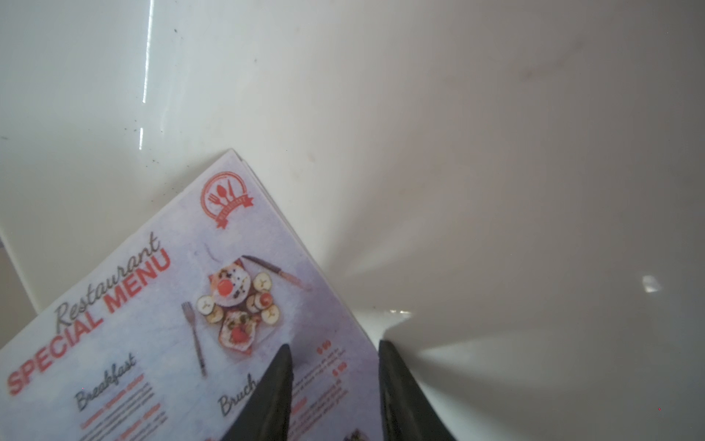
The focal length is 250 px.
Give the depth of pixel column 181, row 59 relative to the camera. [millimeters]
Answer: 110 mm
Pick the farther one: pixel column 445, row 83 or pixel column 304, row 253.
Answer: pixel column 304, row 253
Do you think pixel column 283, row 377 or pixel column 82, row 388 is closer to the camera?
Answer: pixel column 283, row 377
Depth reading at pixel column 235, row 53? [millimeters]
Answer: 93 mm
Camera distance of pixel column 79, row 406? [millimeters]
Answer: 100 mm
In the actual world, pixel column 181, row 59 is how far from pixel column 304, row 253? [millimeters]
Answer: 98 mm
